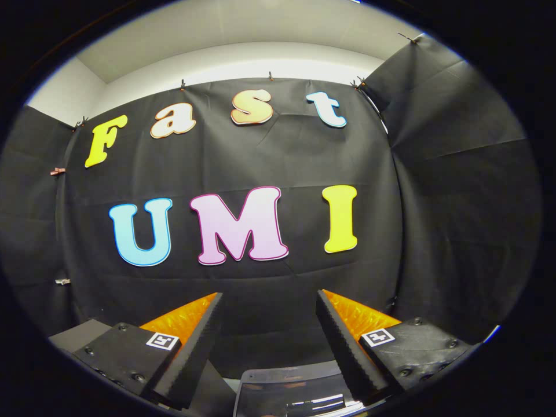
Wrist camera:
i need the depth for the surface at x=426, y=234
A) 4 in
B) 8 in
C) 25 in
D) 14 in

C

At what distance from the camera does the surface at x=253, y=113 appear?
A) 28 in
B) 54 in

A

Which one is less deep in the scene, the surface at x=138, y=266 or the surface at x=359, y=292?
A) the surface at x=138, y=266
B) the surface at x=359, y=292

A

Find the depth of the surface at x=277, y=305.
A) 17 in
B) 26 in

B

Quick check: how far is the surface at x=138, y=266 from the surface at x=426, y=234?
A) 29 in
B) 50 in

B

